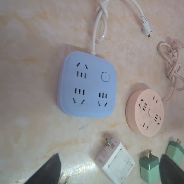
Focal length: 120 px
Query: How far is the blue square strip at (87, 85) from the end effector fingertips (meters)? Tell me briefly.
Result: Right now, the blue square strip at (87, 85) is 0.119 m from the gripper tips.
